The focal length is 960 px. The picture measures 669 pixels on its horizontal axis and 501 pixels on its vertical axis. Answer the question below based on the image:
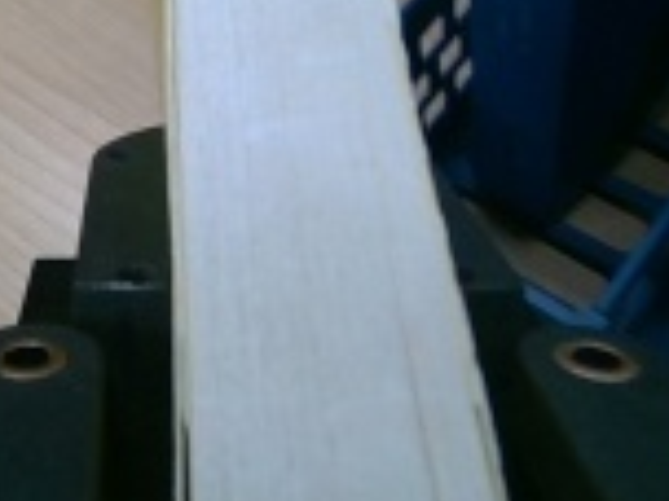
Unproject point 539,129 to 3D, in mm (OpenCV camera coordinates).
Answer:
(55, -34, 276)

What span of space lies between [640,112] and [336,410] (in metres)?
0.271

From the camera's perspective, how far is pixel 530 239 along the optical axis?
0.323m

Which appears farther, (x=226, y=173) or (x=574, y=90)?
(x=574, y=90)

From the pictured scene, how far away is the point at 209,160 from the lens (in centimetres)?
8.1

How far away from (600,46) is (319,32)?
0.610 feet

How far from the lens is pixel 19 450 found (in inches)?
2.44

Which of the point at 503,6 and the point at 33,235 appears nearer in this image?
the point at 503,6

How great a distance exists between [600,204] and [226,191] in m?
0.263

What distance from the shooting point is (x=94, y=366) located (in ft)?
0.233

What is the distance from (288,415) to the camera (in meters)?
0.071

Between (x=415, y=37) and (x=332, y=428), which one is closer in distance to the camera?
(x=332, y=428)

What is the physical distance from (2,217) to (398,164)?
294 millimetres

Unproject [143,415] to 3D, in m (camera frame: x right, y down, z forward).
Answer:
(-0.016, 0.014, 0.081)

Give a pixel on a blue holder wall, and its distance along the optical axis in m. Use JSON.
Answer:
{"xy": [442, 54], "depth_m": 0.292}

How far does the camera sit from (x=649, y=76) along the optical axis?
0.305 meters

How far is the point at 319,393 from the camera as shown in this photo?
7.3 centimetres

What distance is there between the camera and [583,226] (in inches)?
12.70
